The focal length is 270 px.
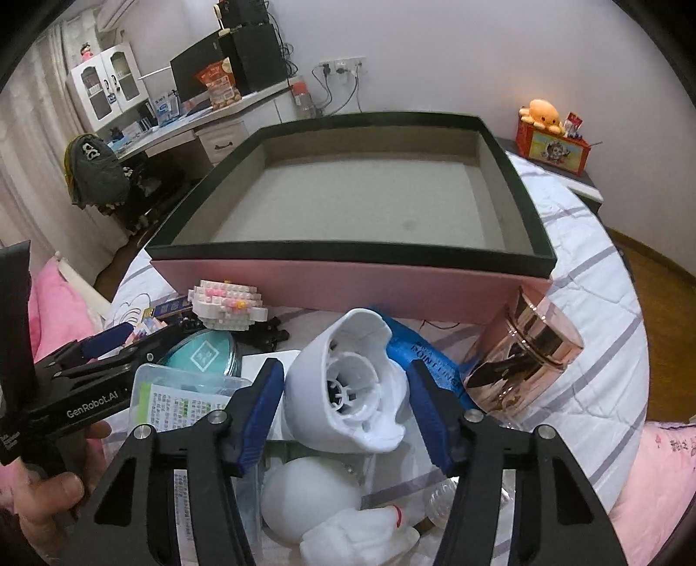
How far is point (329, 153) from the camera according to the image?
309 mm

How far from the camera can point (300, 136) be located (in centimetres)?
29.7

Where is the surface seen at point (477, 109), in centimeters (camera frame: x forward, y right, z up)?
(91.4, 63.1, 88.6)

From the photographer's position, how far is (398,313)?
162 millimetres

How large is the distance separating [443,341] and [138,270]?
322mm

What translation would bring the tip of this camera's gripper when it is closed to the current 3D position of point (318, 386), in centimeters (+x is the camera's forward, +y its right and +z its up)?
(-4.5, -0.9, 0.8)

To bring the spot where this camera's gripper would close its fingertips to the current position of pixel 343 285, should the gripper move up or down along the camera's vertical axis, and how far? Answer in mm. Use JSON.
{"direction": "up", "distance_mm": 44}

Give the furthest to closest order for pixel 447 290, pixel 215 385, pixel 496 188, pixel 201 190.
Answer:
pixel 201 190, pixel 496 188, pixel 447 290, pixel 215 385

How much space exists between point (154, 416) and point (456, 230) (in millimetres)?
227

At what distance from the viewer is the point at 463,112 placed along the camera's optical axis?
958 mm

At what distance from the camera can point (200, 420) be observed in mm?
68

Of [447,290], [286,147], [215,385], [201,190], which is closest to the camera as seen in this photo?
[215,385]

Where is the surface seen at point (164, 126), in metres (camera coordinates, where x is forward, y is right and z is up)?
(1.383, -1.358, 1.309)

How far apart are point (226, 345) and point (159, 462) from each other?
9.3 centimetres

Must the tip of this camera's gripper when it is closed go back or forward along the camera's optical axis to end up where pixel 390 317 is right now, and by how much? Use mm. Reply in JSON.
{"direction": "forward", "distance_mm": 37}

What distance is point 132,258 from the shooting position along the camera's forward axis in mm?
1629

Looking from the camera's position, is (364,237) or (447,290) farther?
(364,237)

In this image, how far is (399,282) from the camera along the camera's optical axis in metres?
0.138

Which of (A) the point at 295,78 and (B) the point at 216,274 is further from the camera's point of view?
(A) the point at 295,78

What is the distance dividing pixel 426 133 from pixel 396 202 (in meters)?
0.120

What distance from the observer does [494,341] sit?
0.104m

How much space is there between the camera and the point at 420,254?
0.122 meters

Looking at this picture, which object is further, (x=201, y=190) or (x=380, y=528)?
(x=201, y=190)

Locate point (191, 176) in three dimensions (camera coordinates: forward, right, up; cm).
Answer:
(201.0, -140.5, 112.0)

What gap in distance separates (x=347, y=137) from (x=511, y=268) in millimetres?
265

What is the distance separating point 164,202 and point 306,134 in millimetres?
1844

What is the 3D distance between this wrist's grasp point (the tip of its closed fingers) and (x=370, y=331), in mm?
28
